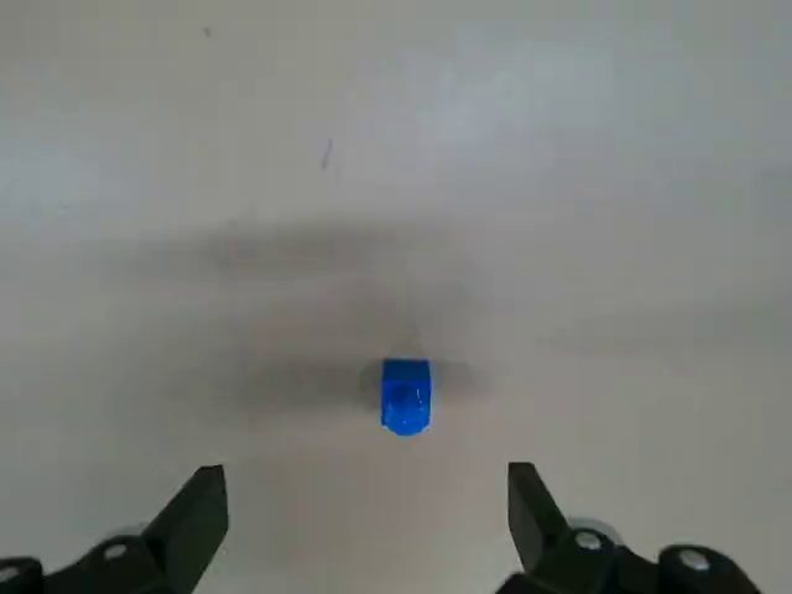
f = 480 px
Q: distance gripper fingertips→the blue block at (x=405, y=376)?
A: 0.144 m.
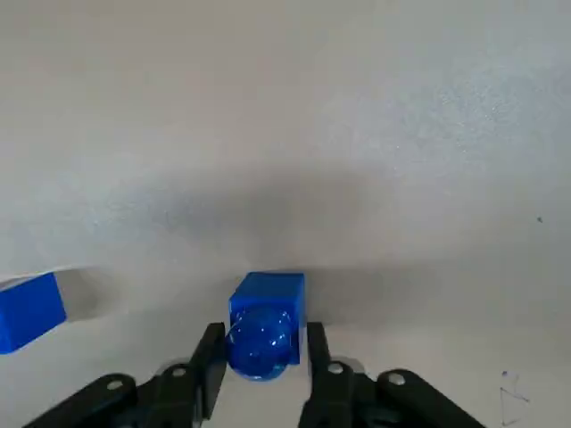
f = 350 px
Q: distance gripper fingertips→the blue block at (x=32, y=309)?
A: 0.123 m.
